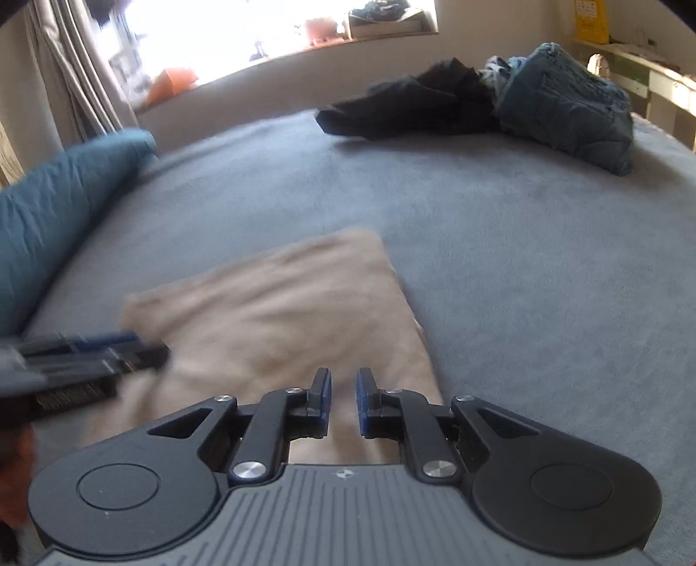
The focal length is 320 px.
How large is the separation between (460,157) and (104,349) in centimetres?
43.2

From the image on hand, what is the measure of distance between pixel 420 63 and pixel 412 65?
1.66 inches

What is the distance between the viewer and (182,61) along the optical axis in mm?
1121

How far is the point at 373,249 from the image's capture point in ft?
0.764

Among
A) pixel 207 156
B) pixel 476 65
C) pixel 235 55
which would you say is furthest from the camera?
pixel 235 55

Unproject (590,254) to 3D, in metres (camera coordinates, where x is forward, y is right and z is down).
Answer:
(0.224, 0.215, -0.038)

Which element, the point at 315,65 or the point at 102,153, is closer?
the point at 102,153

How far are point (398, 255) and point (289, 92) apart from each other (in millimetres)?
1303

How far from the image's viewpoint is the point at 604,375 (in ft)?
0.508

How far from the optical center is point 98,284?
0.358 metres

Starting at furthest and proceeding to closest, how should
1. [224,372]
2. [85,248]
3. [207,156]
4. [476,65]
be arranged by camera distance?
[476,65]
[207,156]
[85,248]
[224,372]

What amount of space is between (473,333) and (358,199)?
204 millimetres

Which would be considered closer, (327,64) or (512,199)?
(512,199)

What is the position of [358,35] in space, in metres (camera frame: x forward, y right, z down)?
(1.110, 0.059, -1.184)

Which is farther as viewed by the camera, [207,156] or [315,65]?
[315,65]

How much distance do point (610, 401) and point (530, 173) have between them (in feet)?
0.940

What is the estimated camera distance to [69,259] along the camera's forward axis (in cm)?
45.0

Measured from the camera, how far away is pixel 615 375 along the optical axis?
0.152 metres

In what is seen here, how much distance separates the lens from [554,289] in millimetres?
209

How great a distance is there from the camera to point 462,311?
21.4 centimetres

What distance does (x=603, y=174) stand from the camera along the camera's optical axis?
30.6 cm

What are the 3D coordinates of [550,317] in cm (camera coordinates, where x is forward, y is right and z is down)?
(19.4, 14.4, 1.3)

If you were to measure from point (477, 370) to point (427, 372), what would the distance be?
43 millimetres
